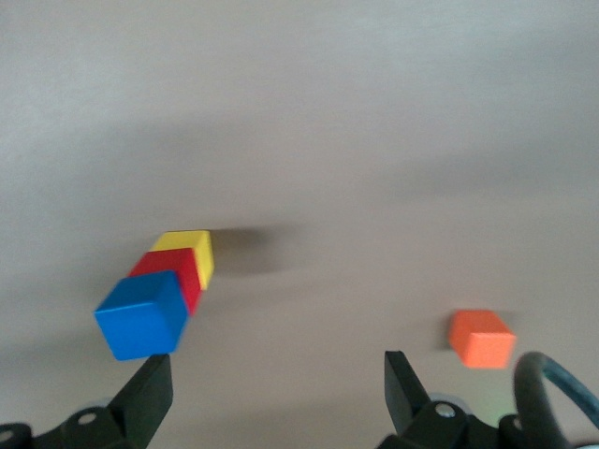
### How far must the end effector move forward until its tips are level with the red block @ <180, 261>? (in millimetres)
About 170 millimetres along the axis.

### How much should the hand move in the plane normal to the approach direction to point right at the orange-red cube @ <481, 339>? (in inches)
Go 8.7 inches to the right and 4.0 inches down.

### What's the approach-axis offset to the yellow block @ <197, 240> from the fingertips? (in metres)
About 0.217 metres, forward only.

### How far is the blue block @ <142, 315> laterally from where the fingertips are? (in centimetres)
10.7 centimetres to the left or so.

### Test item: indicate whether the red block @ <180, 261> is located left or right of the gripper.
Pretty sure it's left.

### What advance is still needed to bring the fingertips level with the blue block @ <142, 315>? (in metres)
The blue block @ <142, 315>: 0.105 metres.

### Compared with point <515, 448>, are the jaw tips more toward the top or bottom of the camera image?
The jaw tips are nearer the top of the camera image than point <515, 448>.

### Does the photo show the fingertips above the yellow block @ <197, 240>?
No.

